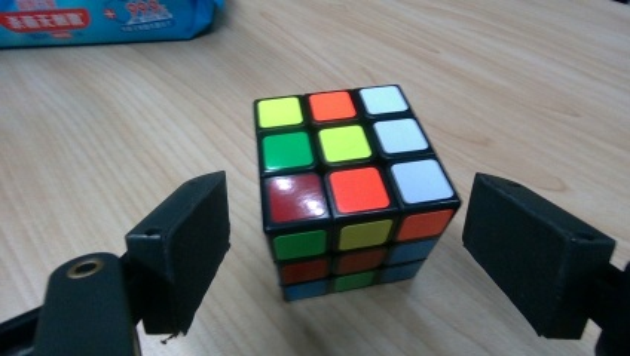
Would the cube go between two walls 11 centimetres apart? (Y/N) Y
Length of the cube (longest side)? 7.3 centimetres
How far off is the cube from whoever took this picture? 8.9 centimetres
